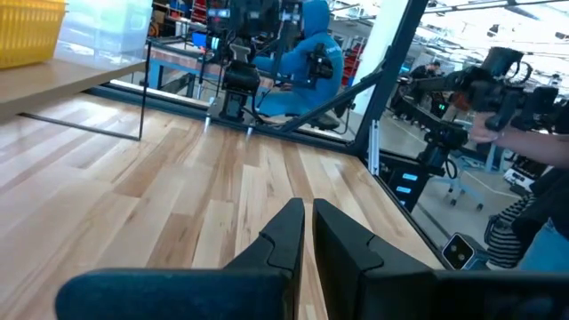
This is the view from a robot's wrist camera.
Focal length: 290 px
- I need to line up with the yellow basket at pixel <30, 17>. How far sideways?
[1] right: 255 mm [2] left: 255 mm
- 2
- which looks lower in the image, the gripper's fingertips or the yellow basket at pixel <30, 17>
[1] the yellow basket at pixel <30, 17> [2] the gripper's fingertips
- 2
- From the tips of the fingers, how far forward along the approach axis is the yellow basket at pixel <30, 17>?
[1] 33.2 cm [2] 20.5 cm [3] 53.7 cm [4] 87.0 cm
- 2
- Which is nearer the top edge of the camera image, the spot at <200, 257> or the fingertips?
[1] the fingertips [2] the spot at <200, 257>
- 1
